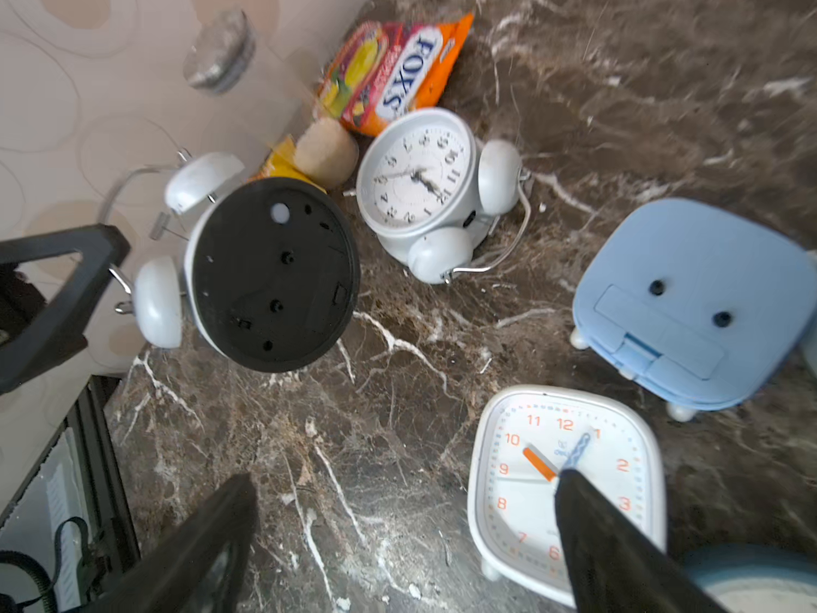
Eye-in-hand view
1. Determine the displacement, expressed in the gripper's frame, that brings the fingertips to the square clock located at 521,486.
6.3 cm to the right, 9.4 cm down and 7.1 cm forward
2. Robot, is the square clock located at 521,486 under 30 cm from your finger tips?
yes
